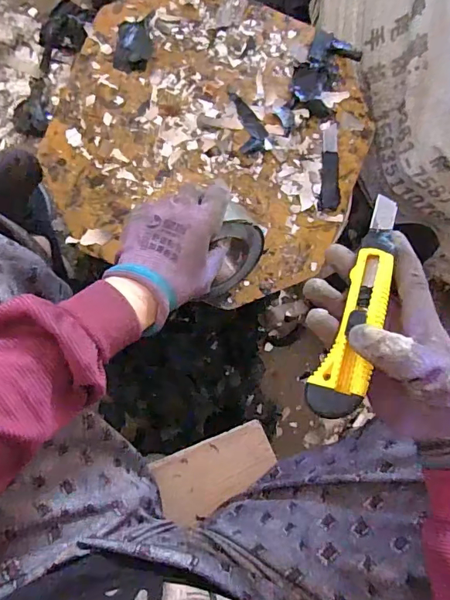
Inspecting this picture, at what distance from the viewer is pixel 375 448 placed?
450mm

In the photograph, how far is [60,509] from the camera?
0.370 m

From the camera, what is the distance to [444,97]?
1.885ft

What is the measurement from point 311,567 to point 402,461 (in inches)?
4.94

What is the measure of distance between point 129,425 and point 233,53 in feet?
1.963

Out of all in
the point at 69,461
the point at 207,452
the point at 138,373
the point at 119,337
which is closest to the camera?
the point at 119,337

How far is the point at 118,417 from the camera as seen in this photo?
2.540 ft

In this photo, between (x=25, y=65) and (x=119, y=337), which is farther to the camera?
(x=25, y=65)

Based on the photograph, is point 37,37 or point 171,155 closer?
point 171,155

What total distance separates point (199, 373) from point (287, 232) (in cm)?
31.0

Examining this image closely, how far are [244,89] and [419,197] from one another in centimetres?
30.5

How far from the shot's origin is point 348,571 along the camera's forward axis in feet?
1.273

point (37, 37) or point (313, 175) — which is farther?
point (37, 37)

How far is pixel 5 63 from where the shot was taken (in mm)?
782

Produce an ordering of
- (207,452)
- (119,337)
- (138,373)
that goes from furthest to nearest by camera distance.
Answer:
(138,373), (207,452), (119,337)

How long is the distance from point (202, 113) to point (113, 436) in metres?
0.380

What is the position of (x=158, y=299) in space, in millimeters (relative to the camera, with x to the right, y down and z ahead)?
(-55, 0, 363)

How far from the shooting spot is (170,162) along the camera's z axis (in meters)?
0.532

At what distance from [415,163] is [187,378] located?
0.474 metres

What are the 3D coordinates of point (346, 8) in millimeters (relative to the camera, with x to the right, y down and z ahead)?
(179, -432, 659)

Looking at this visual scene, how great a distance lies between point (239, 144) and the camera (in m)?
0.535

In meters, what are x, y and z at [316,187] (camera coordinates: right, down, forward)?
(0.112, -0.137, 0.542)

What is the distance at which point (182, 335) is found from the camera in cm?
73.0
